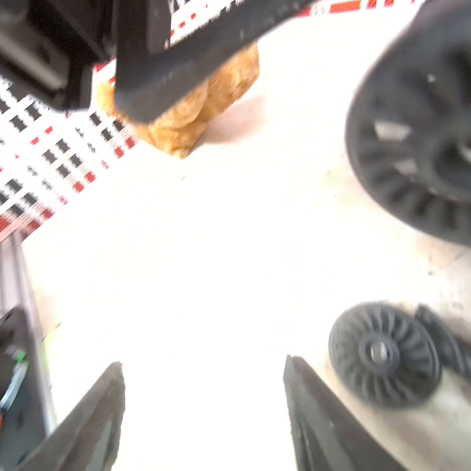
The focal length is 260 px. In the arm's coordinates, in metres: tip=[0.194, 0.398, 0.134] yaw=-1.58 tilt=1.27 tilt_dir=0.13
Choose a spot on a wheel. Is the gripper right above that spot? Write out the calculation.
Wheel: at (382, 352)
Spot straight below the gripper: (275, 443)
Error right in the image ≈ 0.079 m
Error up in the image ≈ 0.038 m
Image right, in the arm's axes = (cos(yaw), sin(yaw)) = (cos(-1.58), sin(-1.58)) = (-0.009, -1.000)
Image up, in the arm's axes = (-sin(yaw), cos(yaw)) = (1.000, -0.009)
Move = error right × image right + error up × image up = 0.079 × (-0.009, -1.000) + 0.038 × (1.000, -0.009) = (0.037, -0.079) m
Target = tip + move = (0.194, 0.398) + (0.037, -0.079) = (0.231, 0.319) m
Distance to move = √(0.037² + (-0.079)²) = 0.087 m
Lined up (within 0.02 m)? 0.087 ≥ 0.02, so no
